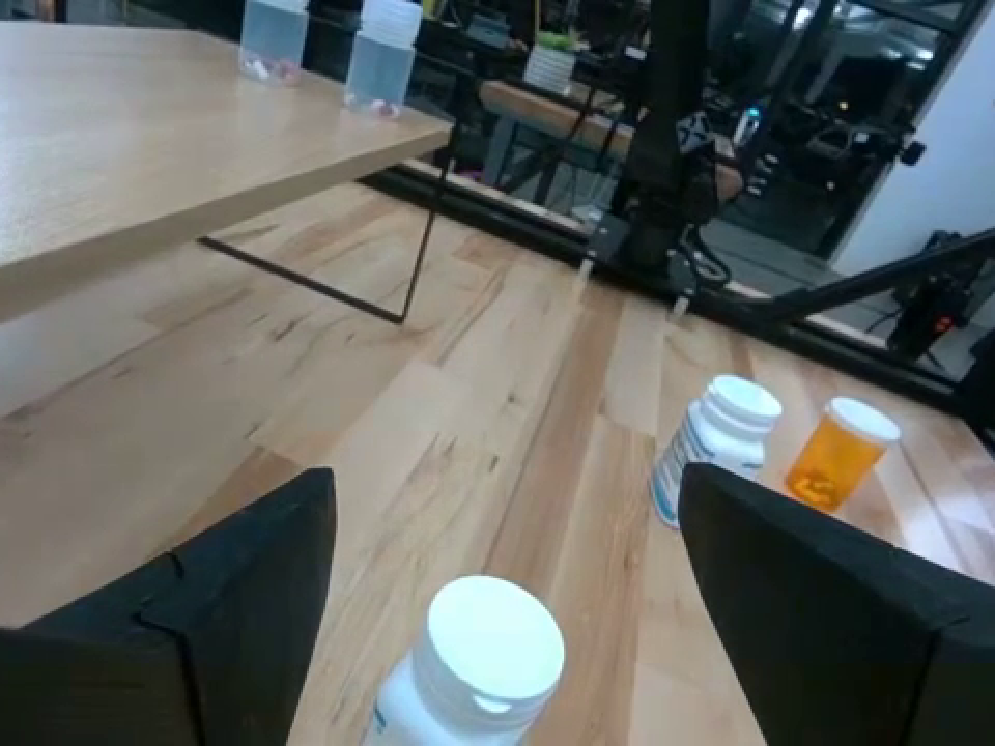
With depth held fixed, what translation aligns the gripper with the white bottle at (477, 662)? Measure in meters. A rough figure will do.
Left: 0.00 m, down: 0.07 m
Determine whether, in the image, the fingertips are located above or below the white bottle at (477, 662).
Above
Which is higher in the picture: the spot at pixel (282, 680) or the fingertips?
The fingertips
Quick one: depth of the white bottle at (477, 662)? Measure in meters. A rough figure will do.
~0.17 m
